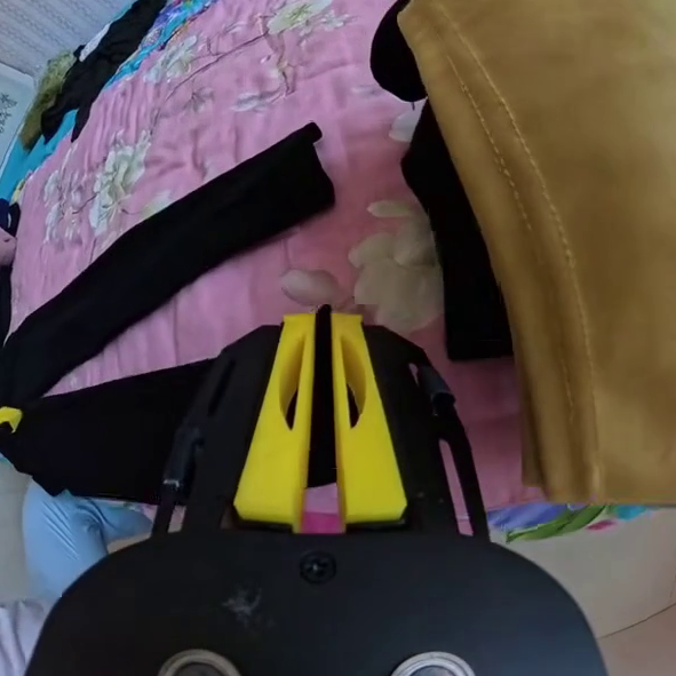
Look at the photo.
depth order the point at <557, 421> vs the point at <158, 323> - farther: the point at <158, 323>
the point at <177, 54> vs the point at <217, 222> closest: the point at <217, 222>
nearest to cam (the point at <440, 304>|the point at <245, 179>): the point at <440, 304>
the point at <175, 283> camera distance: 10 inches
